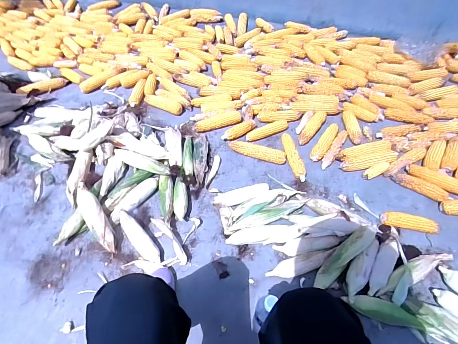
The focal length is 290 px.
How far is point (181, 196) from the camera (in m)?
0.995
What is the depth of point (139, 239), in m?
0.892
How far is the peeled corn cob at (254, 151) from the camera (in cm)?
113.7
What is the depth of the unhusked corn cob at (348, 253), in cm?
83.3
